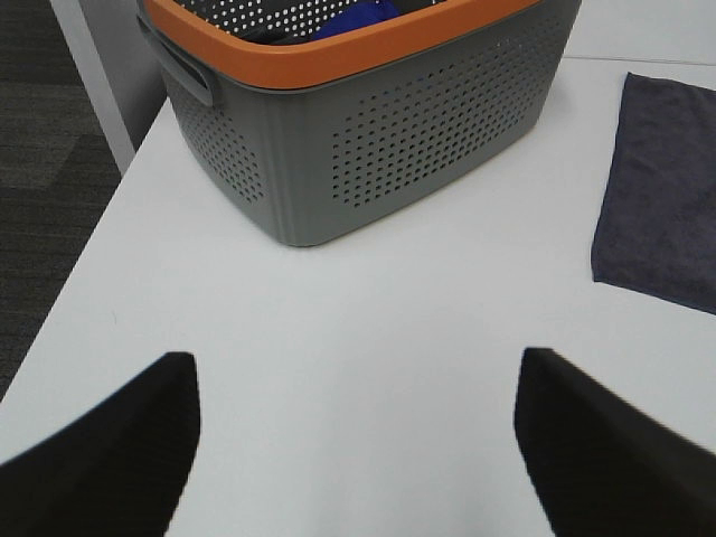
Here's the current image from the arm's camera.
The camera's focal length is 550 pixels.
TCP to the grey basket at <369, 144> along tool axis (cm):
31.7
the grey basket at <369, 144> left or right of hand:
right
